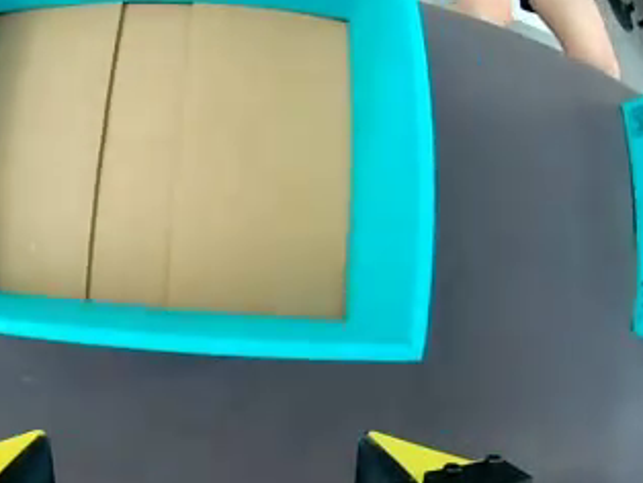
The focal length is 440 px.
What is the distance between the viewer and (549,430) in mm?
413

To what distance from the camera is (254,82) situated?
35.4 cm

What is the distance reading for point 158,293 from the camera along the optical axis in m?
0.32

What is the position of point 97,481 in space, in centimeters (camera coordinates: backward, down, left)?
(-30.2, 21.5, 18.8)

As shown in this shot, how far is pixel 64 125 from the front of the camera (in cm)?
31.3

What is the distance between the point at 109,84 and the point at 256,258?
198 mm

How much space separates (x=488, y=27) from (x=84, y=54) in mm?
425

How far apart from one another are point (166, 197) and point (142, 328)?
146 millimetres

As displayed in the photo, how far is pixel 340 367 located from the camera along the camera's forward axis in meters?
0.36

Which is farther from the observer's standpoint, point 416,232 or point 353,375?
point 353,375

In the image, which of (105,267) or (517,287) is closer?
(105,267)

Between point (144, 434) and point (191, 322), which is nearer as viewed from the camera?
point (191, 322)

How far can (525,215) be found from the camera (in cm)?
41.6

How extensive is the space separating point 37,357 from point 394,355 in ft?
0.95

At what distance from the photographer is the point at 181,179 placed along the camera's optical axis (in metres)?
0.33

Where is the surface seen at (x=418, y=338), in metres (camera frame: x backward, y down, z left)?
(-0.227, 0.051, -0.054)

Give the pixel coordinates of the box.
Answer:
(140, 316)

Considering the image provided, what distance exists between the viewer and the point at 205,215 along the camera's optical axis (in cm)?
33.5
